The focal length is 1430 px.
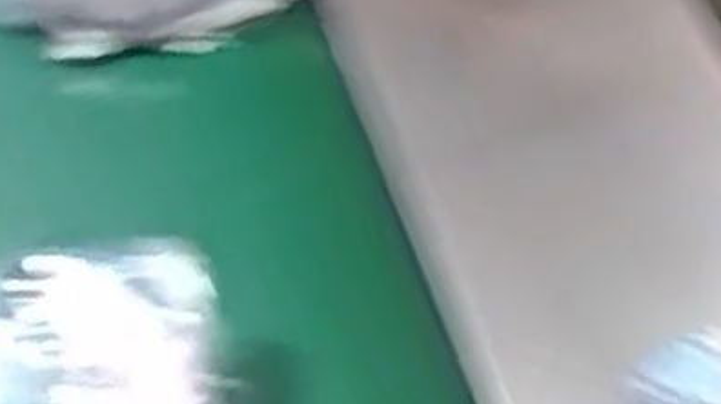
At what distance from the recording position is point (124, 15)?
3.576 ft

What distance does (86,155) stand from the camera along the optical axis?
111.7 centimetres

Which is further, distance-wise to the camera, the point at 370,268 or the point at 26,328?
the point at 370,268

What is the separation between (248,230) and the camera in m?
1.115

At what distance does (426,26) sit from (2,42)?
40.1cm

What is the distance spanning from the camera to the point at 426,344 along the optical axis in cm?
112.1

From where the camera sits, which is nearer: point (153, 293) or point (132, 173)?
point (153, 293)

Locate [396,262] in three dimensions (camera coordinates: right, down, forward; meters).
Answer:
(0.028, 0.048, 1.123)

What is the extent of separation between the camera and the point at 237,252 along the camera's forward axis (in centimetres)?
111.5

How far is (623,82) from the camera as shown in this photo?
1.358 m

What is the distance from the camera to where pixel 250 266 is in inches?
43.91

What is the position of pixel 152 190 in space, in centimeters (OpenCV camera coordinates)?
(-15.8, -0.9, 111.8)

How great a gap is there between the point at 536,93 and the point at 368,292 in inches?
14.11

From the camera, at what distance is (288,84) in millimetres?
1101

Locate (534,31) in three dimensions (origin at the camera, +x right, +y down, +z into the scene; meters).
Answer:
(0.165, -0.161, 1.352)

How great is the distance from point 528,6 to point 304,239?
0.366m

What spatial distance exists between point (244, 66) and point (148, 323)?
0.331m

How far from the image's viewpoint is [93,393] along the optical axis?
80.6 centimetres

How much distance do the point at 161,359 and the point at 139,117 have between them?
0.342 meters

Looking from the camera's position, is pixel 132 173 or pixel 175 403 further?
pixel 132 173

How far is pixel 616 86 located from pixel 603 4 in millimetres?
85
